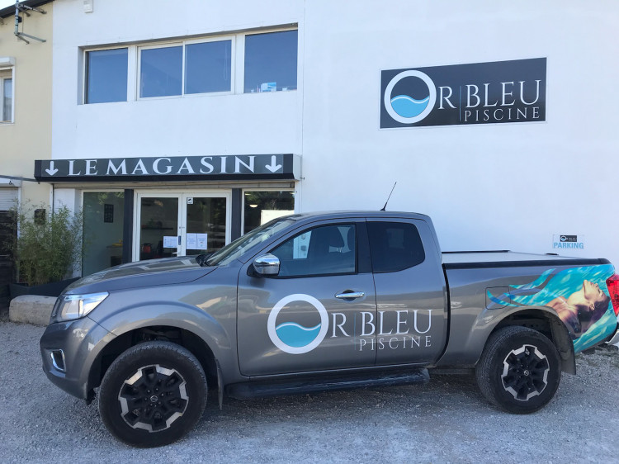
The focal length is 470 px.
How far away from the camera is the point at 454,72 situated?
7523 mm

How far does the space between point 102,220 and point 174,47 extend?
3688 mm

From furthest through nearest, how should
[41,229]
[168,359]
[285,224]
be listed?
[41,229]
[285,224]
[168,359]

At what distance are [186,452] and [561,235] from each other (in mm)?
6102

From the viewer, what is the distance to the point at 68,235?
28.8 ft

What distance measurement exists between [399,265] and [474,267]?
746 mm

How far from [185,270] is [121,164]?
5.19 m

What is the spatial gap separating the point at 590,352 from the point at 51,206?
9276 mm

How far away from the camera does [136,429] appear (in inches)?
144

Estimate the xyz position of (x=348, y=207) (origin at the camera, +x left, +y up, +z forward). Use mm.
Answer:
(-649, 403, 7824)

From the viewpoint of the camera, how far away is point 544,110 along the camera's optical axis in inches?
284

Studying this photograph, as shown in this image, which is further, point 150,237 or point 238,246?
point 150,237

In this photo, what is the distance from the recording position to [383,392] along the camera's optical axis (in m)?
4.96

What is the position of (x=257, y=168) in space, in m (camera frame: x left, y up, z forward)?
(0.85, 1.04, 7.75)

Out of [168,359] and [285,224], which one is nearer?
[168,359]

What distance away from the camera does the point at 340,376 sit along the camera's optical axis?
13.5 feet

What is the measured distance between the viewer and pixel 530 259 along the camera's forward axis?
15.6 feet

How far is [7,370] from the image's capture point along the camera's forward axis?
555 cm

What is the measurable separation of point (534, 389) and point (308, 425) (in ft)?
6.96

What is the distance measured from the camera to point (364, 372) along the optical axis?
416 cm

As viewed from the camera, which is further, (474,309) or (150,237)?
(150,237)

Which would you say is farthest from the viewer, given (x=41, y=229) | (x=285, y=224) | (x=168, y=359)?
(x=41, y=229)

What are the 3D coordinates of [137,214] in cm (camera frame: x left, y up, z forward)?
(334, 34, 917)
